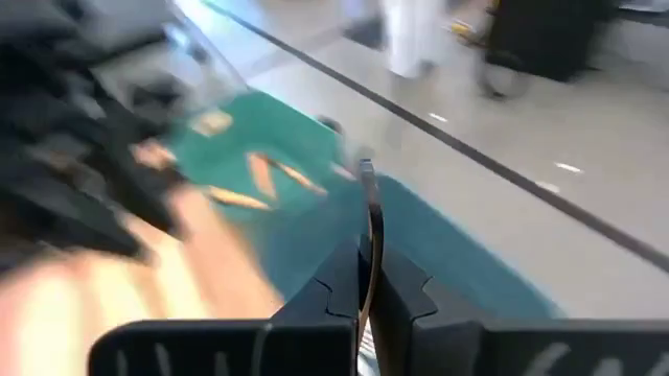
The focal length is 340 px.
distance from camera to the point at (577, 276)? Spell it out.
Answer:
One hundred twenty-six centimetres
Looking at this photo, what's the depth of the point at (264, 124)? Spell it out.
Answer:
Sixty-two centimetres
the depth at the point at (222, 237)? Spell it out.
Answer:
Fifty-three centimetres
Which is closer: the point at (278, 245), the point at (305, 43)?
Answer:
The point at (278, 245)
